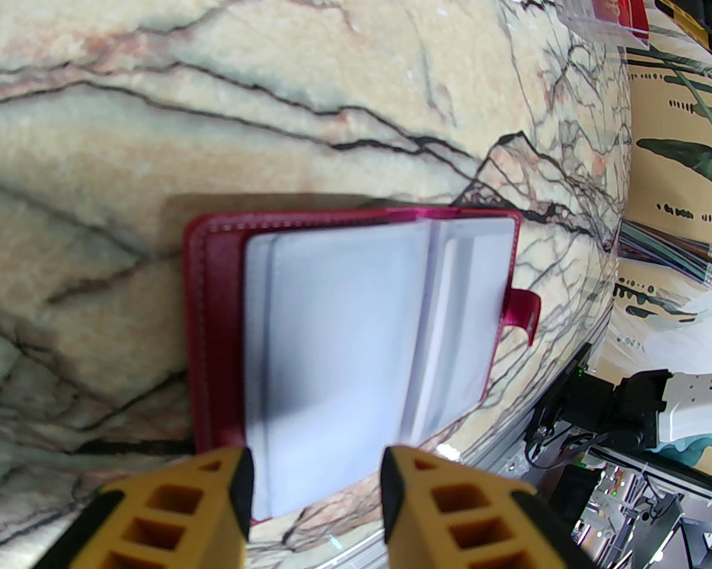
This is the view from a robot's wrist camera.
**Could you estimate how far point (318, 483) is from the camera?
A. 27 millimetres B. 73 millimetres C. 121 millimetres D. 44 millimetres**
C. 121 millimetres

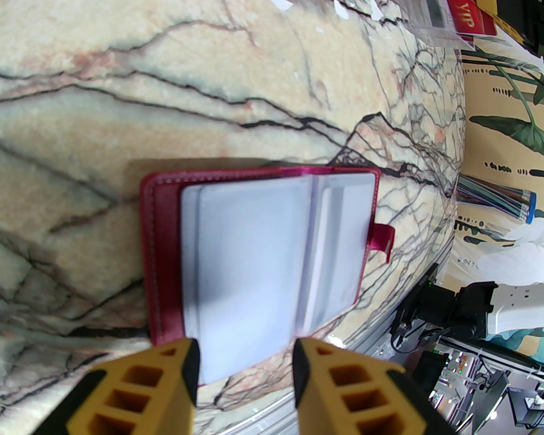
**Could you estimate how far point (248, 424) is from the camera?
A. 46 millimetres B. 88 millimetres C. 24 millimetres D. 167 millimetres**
D. 167 millimetres

